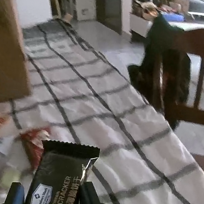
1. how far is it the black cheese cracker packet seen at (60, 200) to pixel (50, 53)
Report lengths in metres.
0.361 m
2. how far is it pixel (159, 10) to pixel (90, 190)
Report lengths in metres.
2.398 m
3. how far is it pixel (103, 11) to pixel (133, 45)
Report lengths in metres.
1.191 m
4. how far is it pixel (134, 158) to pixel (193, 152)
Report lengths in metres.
1.171 m
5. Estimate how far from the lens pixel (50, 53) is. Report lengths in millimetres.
419 mm
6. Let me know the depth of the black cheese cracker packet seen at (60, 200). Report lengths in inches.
4.1 in
